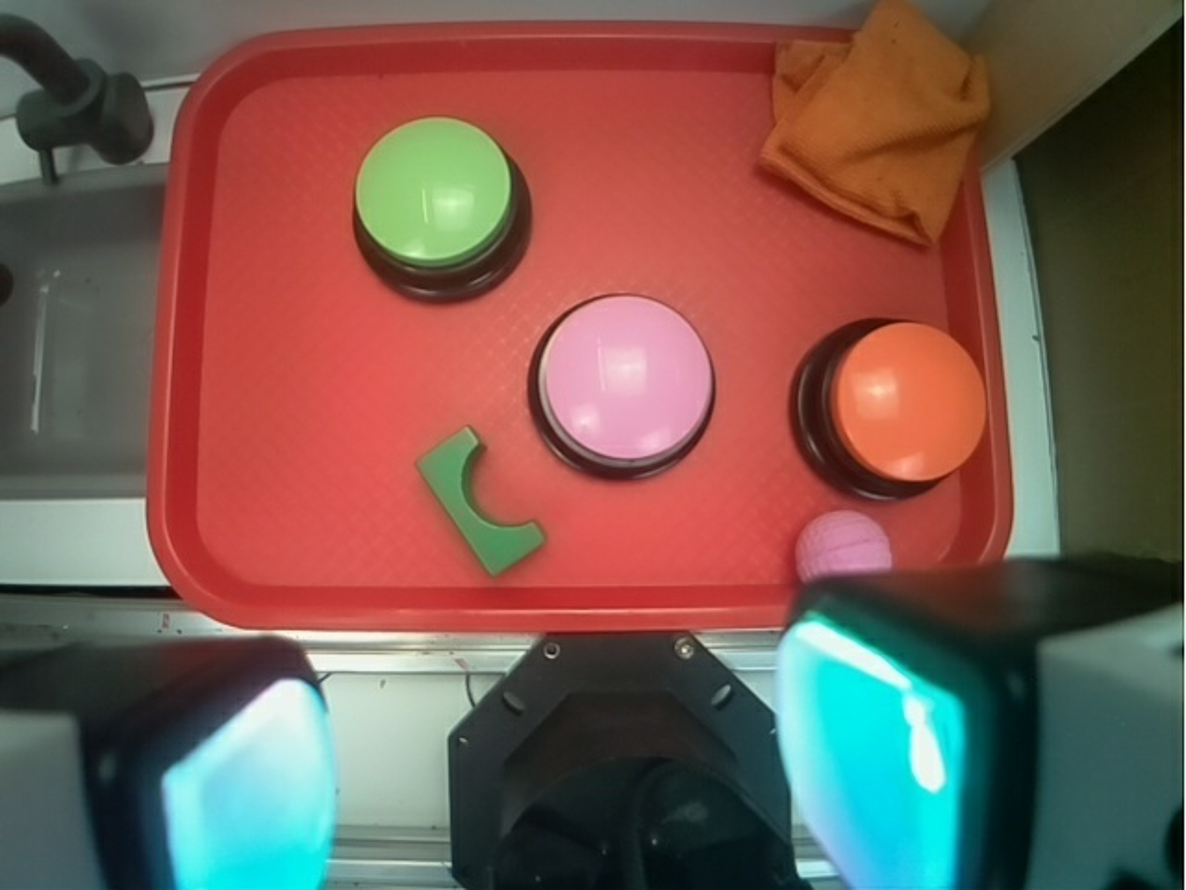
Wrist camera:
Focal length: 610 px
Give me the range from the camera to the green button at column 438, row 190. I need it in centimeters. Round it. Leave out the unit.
27
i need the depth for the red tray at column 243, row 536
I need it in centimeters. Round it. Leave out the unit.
28
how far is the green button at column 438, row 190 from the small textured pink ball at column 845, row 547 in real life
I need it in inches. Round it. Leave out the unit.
9
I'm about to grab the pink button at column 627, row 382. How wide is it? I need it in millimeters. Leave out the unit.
75
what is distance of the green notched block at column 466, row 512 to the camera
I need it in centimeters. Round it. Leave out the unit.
27
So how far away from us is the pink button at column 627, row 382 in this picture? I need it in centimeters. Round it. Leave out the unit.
26
